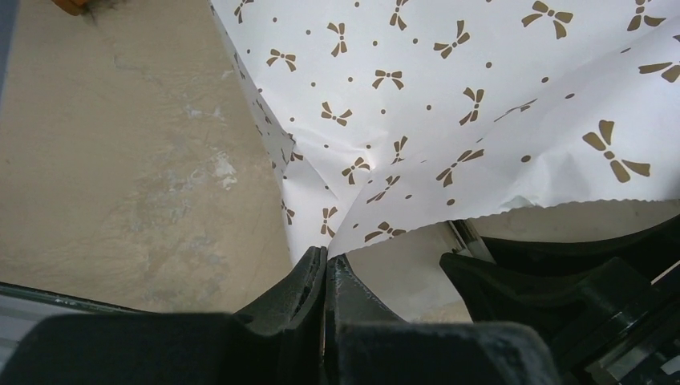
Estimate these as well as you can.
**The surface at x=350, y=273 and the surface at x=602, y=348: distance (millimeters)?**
88

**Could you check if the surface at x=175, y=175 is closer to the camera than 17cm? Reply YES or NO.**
NO.

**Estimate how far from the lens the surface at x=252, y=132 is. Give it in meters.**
0.326

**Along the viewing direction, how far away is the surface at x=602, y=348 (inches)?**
4.4

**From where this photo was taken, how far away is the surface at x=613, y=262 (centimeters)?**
11.6

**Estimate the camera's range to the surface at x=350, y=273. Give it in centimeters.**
10.9

